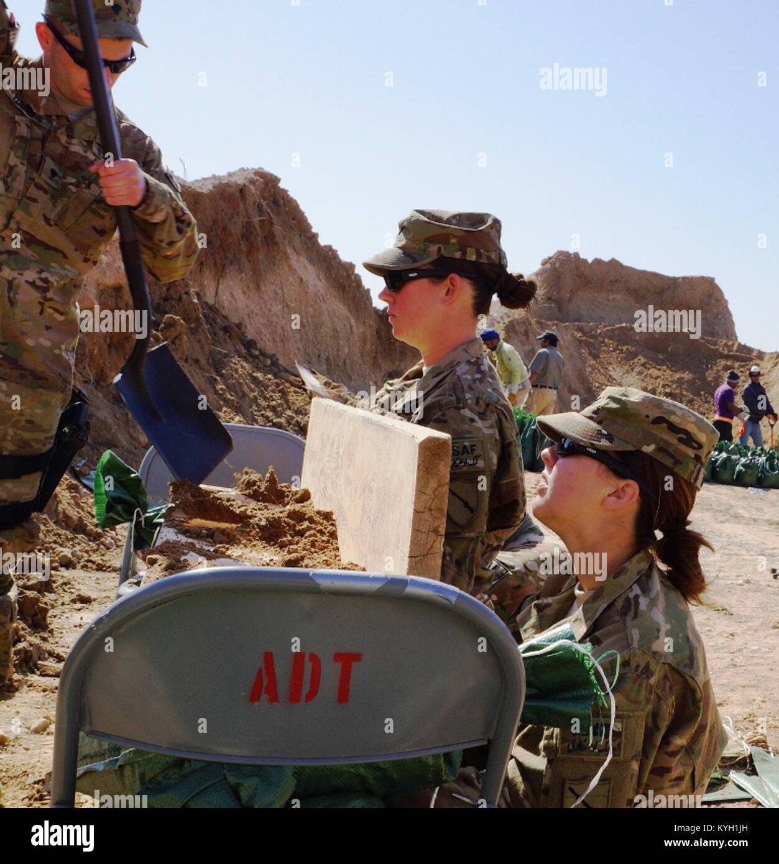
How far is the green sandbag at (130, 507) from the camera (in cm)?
293.0
